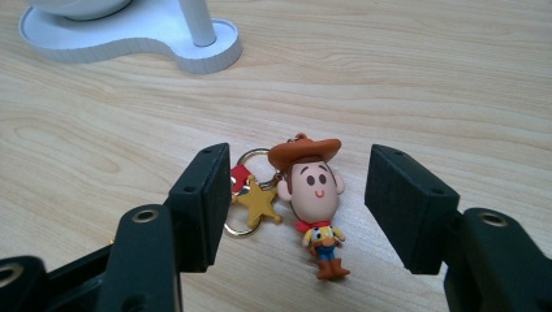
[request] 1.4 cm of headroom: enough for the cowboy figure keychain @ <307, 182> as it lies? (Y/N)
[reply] N
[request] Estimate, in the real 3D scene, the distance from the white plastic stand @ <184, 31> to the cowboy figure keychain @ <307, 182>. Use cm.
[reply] 18.8
